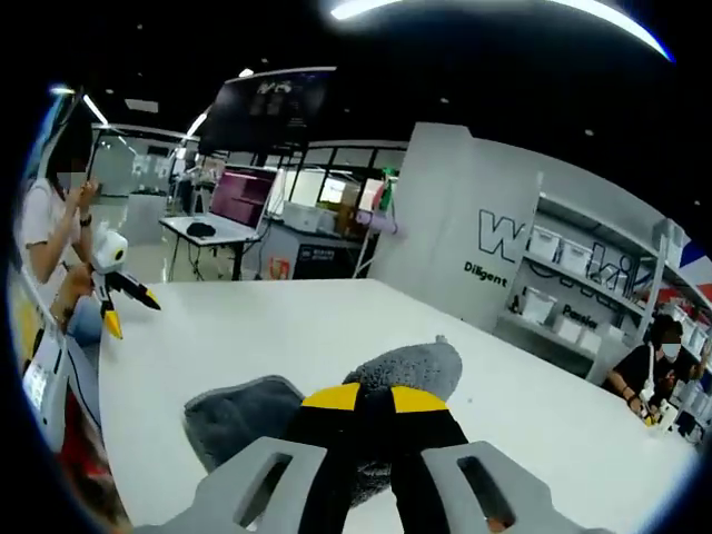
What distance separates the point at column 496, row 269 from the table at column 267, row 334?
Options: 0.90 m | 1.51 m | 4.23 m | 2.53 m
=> 2.53 m
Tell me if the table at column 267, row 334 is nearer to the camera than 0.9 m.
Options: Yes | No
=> Yes
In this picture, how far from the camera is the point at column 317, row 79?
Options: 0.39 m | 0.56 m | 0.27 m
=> 0.56 m
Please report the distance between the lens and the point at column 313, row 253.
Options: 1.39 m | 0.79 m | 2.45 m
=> 2.45 m
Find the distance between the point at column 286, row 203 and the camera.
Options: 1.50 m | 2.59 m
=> 2.59 m
